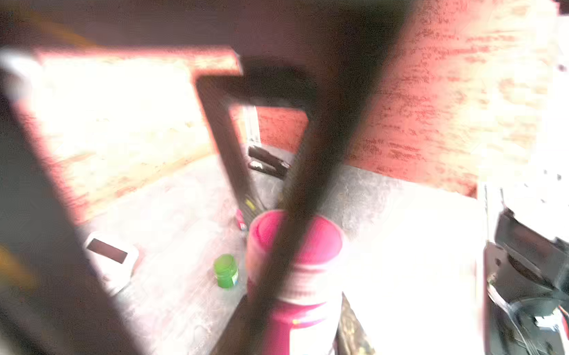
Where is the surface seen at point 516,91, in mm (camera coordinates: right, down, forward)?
(467, -161, 445)

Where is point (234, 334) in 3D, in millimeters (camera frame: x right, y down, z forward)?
(-15, 45, 73)

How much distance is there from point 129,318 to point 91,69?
1.548 ft

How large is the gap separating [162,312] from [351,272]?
0.290 m

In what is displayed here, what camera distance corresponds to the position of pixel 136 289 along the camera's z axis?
14.97 inches

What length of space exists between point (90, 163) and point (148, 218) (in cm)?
18.1

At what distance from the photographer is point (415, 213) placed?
48.0 cm

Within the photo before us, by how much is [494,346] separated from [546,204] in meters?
0.178

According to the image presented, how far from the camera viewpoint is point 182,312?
1.126 feet

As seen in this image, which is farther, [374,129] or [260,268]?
[374,129]

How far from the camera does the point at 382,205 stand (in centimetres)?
51.1

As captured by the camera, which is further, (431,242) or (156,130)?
(156,130)

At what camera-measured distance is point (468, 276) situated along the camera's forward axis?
1.163 ft

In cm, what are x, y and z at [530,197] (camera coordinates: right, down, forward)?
(23.8, 1.8, 21.6)

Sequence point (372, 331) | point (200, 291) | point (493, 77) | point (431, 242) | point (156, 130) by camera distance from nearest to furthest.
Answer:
point (372, 331), point (200, 291), point (431, 242), point (493, 77), point (156, 130)

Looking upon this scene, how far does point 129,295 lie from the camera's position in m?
0.374

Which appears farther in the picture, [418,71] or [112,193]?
[112,193]

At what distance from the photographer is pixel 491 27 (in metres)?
0.427

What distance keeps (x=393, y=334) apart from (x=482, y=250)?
0.232m

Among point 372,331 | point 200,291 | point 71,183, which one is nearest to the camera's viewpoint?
point 372,331

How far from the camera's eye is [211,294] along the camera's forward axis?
36.3 centimetres

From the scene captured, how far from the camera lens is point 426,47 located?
1.635 feet

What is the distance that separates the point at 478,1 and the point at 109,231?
2.796 feet
